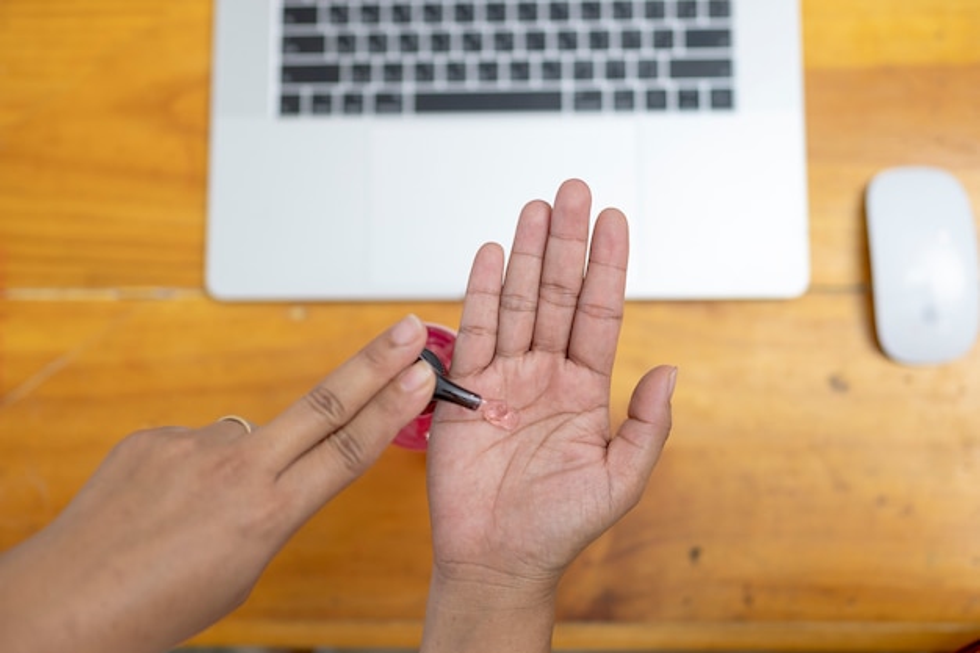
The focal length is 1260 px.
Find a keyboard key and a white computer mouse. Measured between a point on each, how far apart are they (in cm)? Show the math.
Keyboard key: at (487, 102), depth ≈ 75.1 cm
White computer mouse: at (922, 265), depth ≈ 72.1 cm
Gap across the image ≈ 26.7 cm
Depth gap = 75.1 - 72.1 = 3.0 cm
Total distance = √(gap across the image² + depth gap²) = √(26.7² + 3.0²) = 26.9 cm
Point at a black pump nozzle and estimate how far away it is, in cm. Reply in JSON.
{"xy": [450, 386], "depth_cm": 63.3}
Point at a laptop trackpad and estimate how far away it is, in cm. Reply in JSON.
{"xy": [482, 191], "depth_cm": 74.7}
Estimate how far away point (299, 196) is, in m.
0.75
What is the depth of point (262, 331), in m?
0.75
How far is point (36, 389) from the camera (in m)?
0.75
